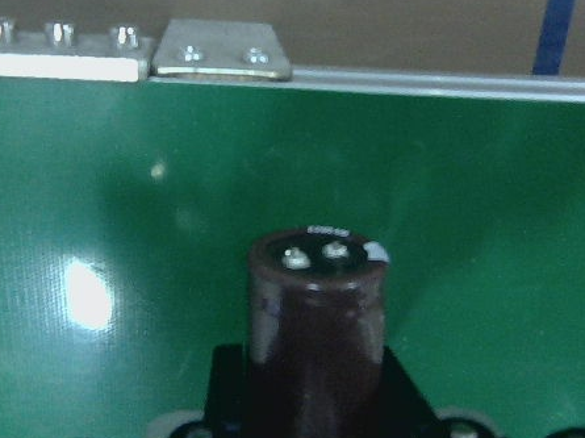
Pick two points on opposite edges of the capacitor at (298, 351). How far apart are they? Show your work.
Real span ≈ 3.0 cm
Edges: (248, 349), (383, 355)
Span in pixels = sqrt((383 - 248)^2 + (355 - 349)^2) = 135 px
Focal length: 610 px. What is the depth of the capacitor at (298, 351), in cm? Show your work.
Depth = focal length * real span / span in pixels = 610 * 3.0 / 135 = 13.6 cm
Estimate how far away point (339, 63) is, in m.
0.21
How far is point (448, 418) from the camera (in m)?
0.12
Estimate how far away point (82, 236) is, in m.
0.16
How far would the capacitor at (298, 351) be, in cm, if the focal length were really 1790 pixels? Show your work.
Depth = focal length * real span / span in pixels = 1790 * 3.0 / 135 = 39.8 cm
